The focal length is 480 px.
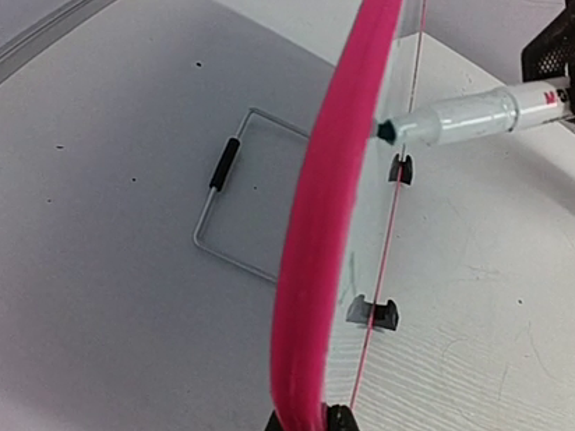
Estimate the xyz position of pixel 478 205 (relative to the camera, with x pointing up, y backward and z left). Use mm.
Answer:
(9, -481, -204)

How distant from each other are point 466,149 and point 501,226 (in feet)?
0.343

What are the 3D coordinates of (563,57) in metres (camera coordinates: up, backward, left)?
(0.038, -0.099, -0.068)

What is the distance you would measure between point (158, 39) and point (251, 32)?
4.42 inches

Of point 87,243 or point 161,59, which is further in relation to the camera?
point 161,59

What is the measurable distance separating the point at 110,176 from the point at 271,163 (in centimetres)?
14.3

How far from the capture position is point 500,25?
603mm

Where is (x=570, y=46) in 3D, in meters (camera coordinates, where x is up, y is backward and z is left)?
(0.042, -0.100, -0.071)

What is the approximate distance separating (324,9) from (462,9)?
20.7 centimetres

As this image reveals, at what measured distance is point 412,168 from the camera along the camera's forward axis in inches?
18.87

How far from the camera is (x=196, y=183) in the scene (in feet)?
1.289

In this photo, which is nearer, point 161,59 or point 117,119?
point 117,119

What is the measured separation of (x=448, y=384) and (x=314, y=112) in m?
0.294

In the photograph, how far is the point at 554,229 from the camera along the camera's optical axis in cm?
50.2

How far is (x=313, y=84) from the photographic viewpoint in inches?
19.76

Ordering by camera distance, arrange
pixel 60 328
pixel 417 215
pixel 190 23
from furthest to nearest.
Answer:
pixel 190 23, pixel 417 215, pixel 60 328

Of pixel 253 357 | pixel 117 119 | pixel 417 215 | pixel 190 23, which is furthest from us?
pixel 190 23

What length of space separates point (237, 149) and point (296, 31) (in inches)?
8.49

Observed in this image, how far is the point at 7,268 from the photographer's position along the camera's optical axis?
30.6 centimetres

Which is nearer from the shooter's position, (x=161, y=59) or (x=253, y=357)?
(x=253, y=357)

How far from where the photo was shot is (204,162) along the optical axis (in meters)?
0.406

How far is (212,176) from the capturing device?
0.397 m

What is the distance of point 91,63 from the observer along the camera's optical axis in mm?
426
